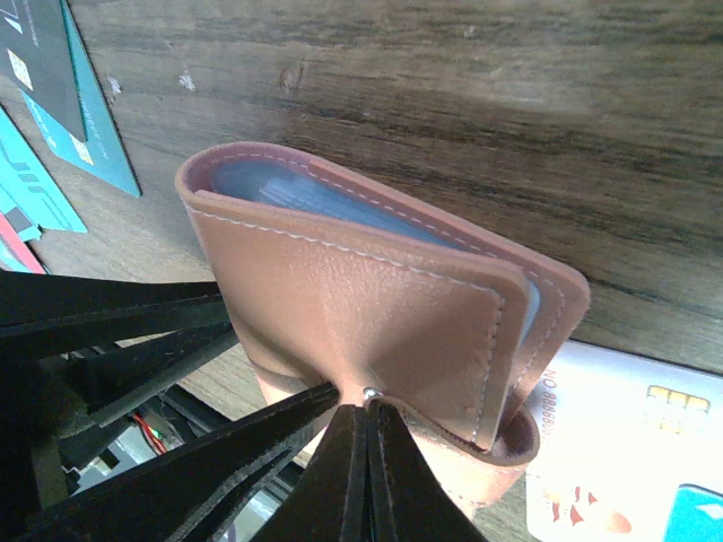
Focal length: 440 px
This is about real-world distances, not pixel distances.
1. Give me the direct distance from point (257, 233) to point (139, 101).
6.7 centimeters.
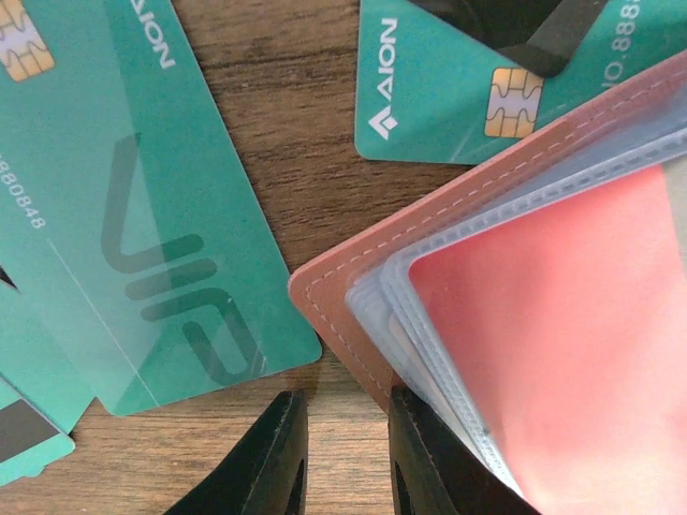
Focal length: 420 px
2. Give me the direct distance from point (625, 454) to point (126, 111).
12.0 centimeters.
